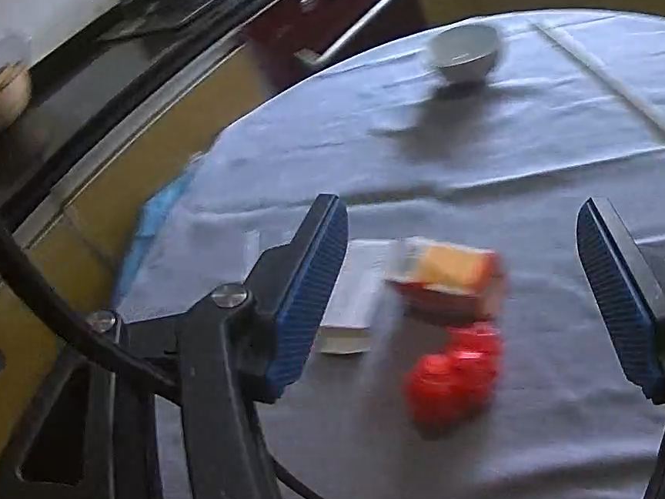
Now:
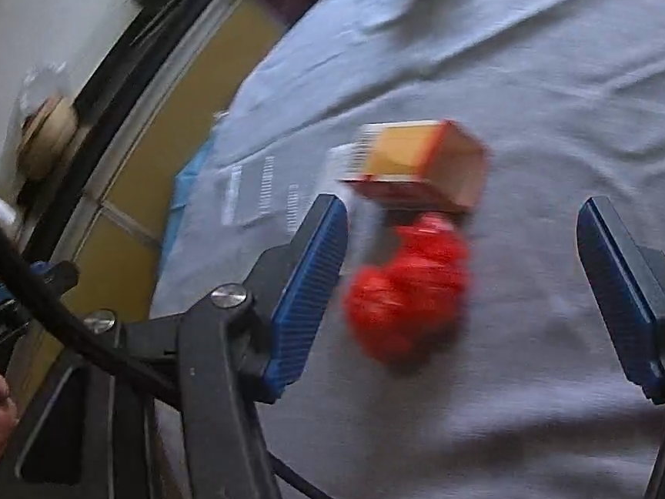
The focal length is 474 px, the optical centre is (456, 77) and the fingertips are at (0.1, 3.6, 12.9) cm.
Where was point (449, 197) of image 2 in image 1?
[481, 307]
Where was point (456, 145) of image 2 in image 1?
[492, 271]
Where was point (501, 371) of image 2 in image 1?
[520, 435]
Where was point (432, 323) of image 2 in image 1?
[480, 399]
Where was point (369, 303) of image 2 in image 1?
[434, 382]
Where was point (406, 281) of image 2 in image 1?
[464, 367]
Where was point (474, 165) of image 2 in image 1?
[497, 286]
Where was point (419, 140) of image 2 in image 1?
[471, 264]
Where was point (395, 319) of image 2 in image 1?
[453, 394]
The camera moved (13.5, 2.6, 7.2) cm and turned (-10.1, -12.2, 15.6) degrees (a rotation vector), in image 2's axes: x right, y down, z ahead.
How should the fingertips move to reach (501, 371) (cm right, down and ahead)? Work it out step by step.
Match in image 1: (520, 435)
Lens distortion: too large to triangulate
Depth ≈ 19.6 cm
Right of the camera ≈ 2.2 cm
Down from the camera ≈ 14.1 cm
From the fingertips = (right, down, depth) - fingertips = (2.2, 14.1, 19.6) - (0.1, 3.6, 12.9) = (2.1, 10.5, 6.7) cm
Between the fingers? no
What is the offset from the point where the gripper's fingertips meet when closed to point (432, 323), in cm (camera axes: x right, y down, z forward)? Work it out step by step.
Match in image 1: (480, 399)
Lens distortion: too large to triangulate
Depth ≈ 21.7 cm
Right of the camera ≈ -1.2 cm
Down from the camera ≈ 12.4 cm
From the fingertips = (right, down, depth) - fingertips = (-1.2, 12.4, 21.7) - (0.1, 3.6, 12.9) = (-1.3, 8.8, 8.8) cm
Between the fingers? no
